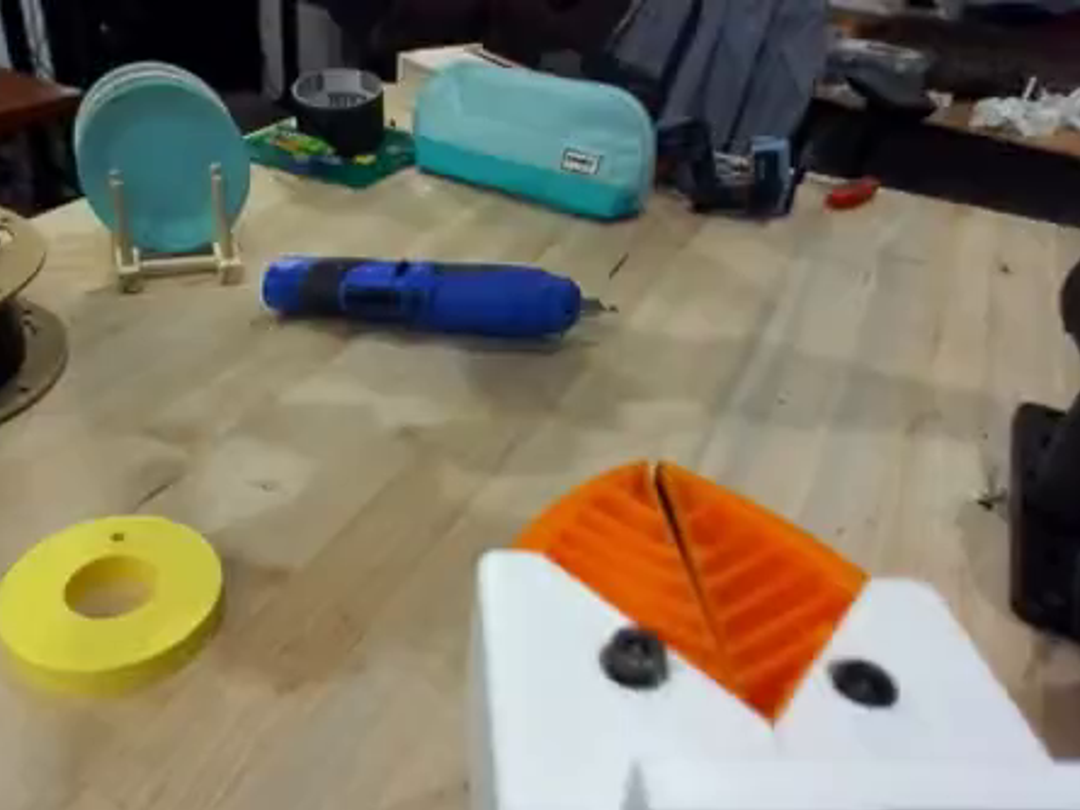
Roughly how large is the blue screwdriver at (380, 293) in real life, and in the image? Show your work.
True size ≈ 20.8 cm
Opposite edges: (260, 286), (585, 307)
Size in pixels = √((585 − 260)² + (307 − 286)²) = 326 px
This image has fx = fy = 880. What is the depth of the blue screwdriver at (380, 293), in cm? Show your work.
Depth = focal length × true size ÷ size in pixels = 880 × 20.8 ÷ 326 = 56.1 cm
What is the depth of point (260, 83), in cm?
241.3
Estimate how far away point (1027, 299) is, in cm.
67.8
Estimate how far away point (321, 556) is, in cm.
40.7
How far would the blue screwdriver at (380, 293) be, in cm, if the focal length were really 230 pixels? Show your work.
Depth = focal length × true size ÷ size in pixels = 230 × 20.8 ÷ 326 = 14.7 cm
